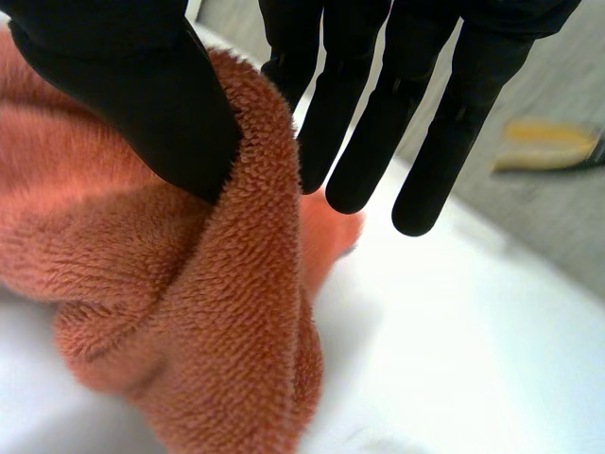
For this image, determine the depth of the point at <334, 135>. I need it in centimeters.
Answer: The depth is 14.8cm.
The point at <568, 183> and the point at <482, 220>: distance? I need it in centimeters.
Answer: About 12.5cm, straight-line.
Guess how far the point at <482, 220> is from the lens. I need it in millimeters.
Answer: Around 595mm.
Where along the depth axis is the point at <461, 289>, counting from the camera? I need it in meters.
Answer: About 0.335m from the camera.
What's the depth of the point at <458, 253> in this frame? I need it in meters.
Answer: I'd say 0.412m.
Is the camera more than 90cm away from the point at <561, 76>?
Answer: no
